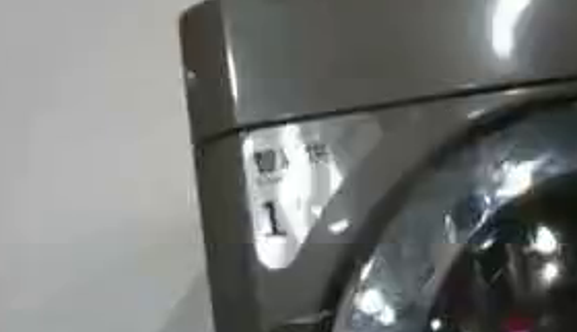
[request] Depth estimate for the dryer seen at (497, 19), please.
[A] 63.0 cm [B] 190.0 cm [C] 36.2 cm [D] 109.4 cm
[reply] A
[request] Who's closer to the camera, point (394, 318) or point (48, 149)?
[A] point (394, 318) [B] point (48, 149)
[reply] A
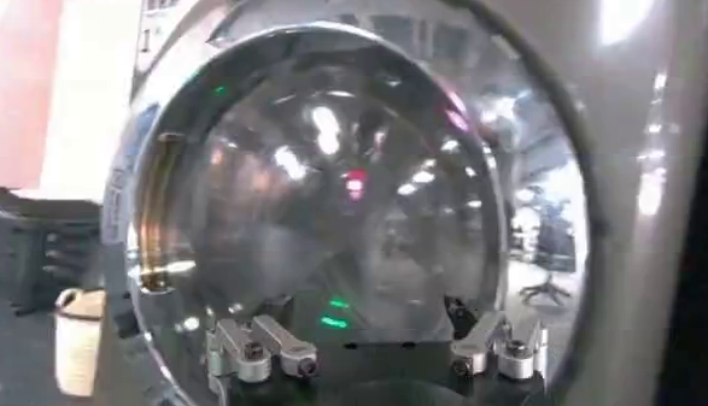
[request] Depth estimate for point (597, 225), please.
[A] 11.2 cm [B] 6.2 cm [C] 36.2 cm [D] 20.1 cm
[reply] C
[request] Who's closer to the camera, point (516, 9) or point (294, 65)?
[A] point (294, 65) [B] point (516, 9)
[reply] B
